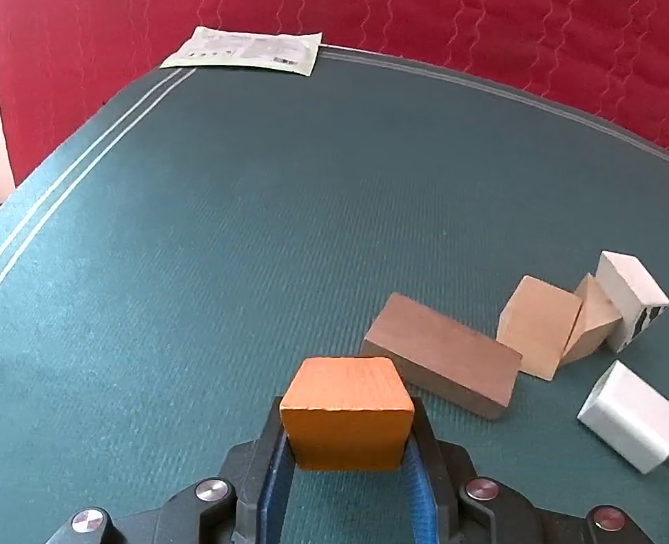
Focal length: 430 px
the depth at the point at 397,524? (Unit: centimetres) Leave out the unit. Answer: 12
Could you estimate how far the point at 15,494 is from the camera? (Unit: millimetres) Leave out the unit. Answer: 105
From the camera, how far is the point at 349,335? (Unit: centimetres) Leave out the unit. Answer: 17
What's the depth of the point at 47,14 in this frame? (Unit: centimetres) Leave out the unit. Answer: 43
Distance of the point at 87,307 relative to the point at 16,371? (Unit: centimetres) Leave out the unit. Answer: 4
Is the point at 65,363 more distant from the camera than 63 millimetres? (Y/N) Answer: Y
